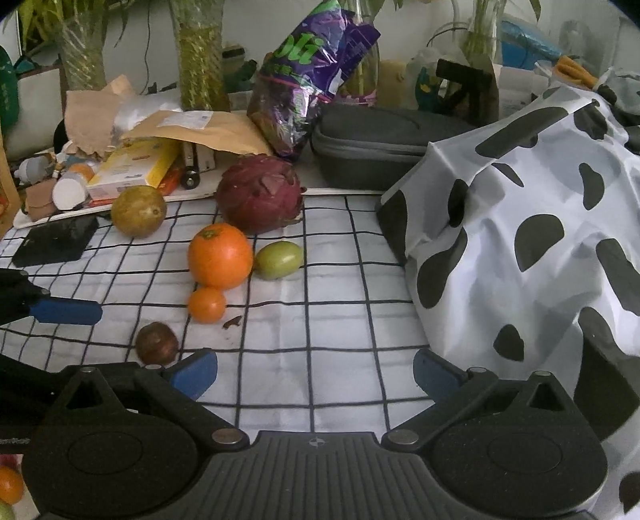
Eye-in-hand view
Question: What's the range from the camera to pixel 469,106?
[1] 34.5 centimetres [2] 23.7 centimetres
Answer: [1]

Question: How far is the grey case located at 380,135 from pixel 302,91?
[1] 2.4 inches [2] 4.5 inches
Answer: [2]

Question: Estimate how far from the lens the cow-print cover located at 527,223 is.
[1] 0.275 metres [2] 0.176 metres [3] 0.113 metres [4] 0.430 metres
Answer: [2]

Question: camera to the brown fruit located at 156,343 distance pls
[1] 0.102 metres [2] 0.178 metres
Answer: [2]

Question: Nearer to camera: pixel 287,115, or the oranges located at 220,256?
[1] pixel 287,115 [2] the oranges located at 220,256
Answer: [2]

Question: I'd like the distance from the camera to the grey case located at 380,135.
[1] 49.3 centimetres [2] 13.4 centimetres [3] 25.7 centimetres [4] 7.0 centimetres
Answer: [3]

